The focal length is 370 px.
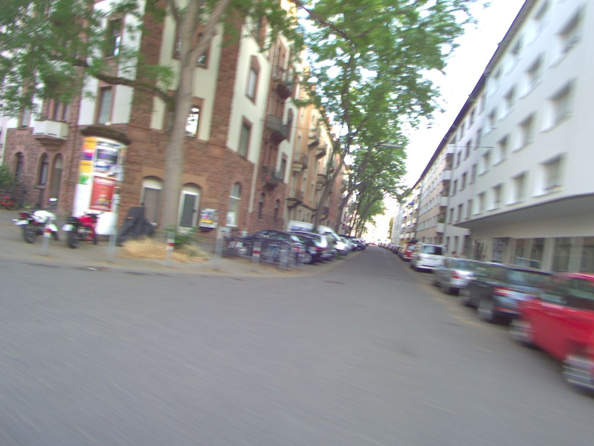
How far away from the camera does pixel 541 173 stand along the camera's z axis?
50.2 ft

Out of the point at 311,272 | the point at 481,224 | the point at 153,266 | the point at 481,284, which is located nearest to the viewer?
the point at 481,284

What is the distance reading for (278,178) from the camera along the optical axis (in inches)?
1155

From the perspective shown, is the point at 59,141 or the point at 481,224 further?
the point at 59,141

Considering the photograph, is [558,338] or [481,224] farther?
[481,224]

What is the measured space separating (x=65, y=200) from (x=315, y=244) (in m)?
15.0

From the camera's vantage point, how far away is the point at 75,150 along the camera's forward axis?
74.0ft

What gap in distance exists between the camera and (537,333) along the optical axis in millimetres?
5990

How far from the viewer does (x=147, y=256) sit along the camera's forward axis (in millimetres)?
12198

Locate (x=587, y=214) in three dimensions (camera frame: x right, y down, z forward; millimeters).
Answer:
(9505, -267, 11430)

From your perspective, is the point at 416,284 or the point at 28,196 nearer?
the point at 416,284

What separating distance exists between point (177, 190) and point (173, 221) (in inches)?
42.4

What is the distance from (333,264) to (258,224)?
8.06m

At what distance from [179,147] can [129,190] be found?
26.1 ft

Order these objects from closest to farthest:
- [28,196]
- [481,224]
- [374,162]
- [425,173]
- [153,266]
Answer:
[153,266] → [481,224] → [28,196] → [374,162] → [425,173]

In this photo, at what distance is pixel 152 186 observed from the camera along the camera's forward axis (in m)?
20.7

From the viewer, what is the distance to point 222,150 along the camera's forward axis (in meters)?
21.4

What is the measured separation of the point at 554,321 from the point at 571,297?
0.45m

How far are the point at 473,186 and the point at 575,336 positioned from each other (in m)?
25.6

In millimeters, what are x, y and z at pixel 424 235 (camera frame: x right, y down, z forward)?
(19699, 1815, 55142)

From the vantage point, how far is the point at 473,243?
25547mm

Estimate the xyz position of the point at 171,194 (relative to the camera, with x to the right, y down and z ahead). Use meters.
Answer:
(-4.41, -0.96, 13.32)

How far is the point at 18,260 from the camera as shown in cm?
901
